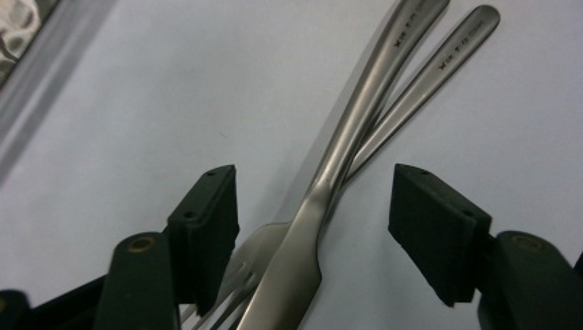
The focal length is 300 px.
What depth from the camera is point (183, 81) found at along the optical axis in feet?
0.461

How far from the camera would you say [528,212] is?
0.412 ft

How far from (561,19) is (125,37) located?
0.658ft

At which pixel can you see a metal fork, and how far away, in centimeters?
[411, 88], 13.2 centimeters

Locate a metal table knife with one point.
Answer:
[358, 129]

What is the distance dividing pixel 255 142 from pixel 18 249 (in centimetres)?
12.1

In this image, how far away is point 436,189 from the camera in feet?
0.265

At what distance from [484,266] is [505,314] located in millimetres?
13

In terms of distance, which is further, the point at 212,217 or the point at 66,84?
the point at 66,84

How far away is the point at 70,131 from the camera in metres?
0.141

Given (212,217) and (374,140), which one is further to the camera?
(374,140)

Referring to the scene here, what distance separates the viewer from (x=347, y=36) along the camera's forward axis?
13.7cm

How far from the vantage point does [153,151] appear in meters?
0.138

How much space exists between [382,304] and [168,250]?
9.8 cm

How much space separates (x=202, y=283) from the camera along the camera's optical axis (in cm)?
7.0

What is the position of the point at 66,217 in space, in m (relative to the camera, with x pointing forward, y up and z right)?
(0.137, -0.024, -0.104)

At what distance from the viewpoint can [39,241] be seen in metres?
0.137

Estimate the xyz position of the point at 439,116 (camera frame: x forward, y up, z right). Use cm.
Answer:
(13.1, 2.2, 6.5)
